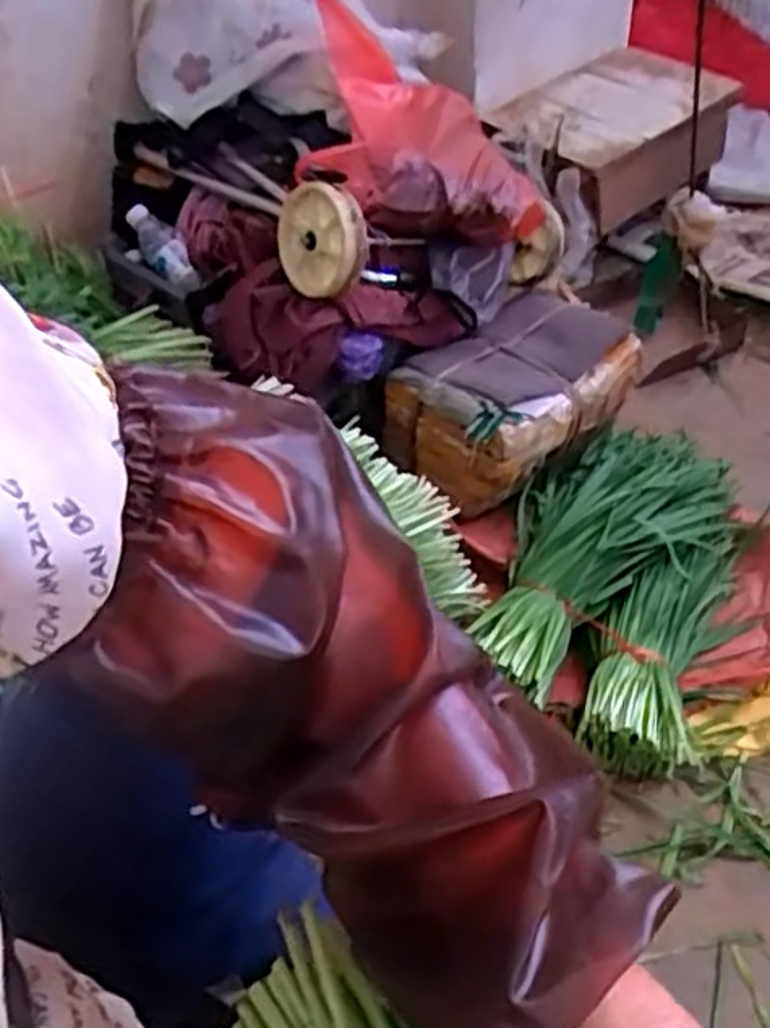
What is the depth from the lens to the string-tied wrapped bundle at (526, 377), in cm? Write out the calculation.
Edges: (405, 467), (610, 314)
Real size across the line of sight ≈ 35.6 cm
Apparent size = √((610 − 405)² + (467 − 314)²) = 256 px
Focal length ≈ 950 px
Distance from the camera = focal length × real size / apparent size = 950 × 35.6 / 256 = 132.1 cm
